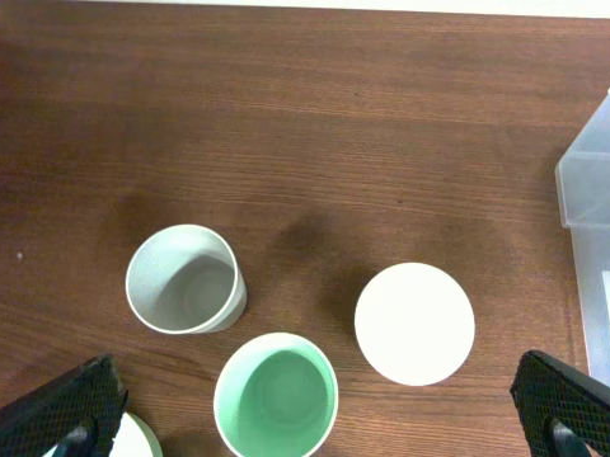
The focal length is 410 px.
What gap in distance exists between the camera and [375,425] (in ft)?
1.053

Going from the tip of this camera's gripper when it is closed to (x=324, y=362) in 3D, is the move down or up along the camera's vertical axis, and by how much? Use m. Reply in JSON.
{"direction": "down", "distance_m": 0.052}

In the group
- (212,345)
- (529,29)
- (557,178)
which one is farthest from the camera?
(529,29)

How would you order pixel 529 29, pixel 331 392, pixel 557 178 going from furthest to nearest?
pixel 529 29 → pixel 557 178 → pixel 331 392

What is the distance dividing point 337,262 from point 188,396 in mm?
168

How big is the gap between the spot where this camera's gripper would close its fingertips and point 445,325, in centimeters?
18.8

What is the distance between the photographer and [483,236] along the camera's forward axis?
0.367 meters

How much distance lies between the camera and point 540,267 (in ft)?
1.158

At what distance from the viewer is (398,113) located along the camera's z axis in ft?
1.383

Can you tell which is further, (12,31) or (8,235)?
(12,31)

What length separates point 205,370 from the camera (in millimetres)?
348

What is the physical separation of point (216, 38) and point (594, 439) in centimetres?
50.6

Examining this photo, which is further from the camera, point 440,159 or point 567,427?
point 440,159

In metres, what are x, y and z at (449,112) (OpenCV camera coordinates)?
(0.148, -0.119, 0.417)

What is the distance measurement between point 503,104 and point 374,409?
323mm

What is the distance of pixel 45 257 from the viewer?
1.307 feet

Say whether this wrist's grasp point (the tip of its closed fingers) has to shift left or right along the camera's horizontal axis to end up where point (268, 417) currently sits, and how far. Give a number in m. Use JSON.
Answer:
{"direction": "left", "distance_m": 0.031}

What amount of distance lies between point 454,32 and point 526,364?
1.499ft

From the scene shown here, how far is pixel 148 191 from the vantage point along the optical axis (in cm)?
41.4

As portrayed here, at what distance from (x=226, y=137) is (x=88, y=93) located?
174 millimetres

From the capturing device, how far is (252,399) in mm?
321

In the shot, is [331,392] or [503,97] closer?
[331,392]

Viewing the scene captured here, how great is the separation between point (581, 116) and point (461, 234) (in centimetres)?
18.4

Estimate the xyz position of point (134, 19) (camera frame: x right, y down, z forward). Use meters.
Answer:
(-0.204, -0.251, 0.500)

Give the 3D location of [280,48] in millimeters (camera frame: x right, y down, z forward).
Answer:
(-28, -202, 465)

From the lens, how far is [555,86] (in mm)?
417

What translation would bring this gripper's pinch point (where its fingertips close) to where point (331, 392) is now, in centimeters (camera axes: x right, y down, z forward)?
(1.4, 7.6, 17.9)
